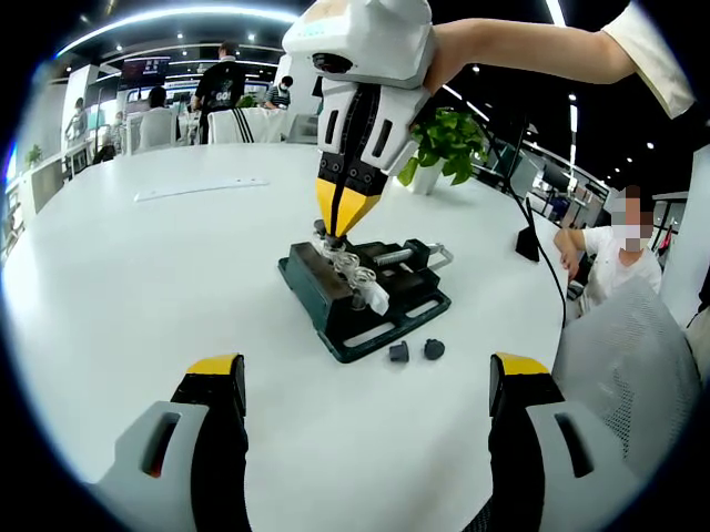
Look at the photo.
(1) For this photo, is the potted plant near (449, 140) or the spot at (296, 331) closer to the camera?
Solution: spot at (296, 331)
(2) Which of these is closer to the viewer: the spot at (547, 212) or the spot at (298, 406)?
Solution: spot at (298, 406)
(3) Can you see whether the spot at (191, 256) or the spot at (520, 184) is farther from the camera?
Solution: spot at (520, 184)
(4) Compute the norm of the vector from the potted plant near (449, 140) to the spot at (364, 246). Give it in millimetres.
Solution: 446
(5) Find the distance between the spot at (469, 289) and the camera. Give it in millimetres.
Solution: 300
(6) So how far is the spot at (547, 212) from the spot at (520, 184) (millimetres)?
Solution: 968
